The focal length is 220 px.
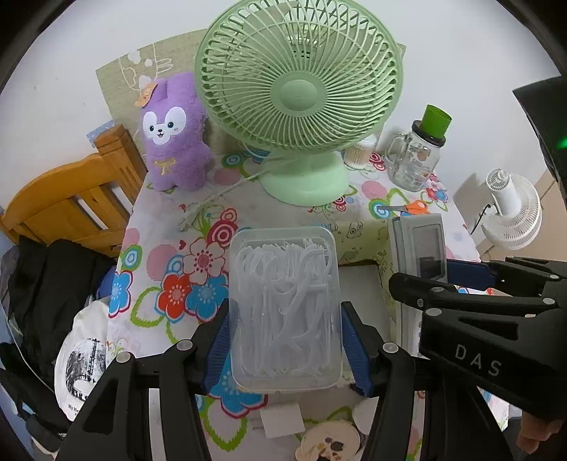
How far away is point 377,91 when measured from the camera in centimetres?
15.6

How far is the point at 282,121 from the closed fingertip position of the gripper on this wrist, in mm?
176

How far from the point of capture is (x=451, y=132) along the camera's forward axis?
0.407 meters

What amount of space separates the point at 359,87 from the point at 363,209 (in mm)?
242

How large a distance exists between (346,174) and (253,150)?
0.203 m

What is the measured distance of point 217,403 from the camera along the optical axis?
0.700ft

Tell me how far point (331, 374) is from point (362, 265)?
0.224 metres

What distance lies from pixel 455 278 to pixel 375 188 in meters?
0.313

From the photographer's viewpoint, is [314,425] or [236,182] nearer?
[314,425]

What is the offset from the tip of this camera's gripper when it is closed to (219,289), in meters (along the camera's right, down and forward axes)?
(-0.093, 0.024, 0.160)

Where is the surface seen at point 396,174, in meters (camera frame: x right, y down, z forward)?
(0.228, -0.152, 0.392)

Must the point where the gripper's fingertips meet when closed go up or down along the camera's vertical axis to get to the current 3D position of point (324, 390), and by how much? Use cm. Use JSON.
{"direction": "down", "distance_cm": 14.3}

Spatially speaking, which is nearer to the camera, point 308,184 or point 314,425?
point 314,425

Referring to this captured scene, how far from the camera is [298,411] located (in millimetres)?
196

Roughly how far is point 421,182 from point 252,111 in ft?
1.167

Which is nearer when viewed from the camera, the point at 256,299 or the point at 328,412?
the point at 256,299

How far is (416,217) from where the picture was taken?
12.4 centimetres

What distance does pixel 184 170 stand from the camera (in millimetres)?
340

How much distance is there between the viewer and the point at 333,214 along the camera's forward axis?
361mm

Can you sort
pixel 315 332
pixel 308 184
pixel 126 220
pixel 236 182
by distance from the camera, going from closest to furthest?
pixel 315 332
pixel 308 184
pixel 236 182
pixel 126 220

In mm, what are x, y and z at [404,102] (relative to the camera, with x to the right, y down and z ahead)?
(265, -324, 352)

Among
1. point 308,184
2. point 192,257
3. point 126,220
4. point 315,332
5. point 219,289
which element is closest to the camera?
point 315,332

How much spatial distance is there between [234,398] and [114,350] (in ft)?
0.660

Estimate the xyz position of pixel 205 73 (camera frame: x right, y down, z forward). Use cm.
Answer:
(-8.1, -17.5, 15.6)

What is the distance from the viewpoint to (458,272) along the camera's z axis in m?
0.122

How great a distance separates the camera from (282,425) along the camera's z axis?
185 mm

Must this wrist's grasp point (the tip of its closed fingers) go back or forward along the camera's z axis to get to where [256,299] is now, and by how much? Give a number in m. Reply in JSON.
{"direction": "back", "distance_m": 0.022}
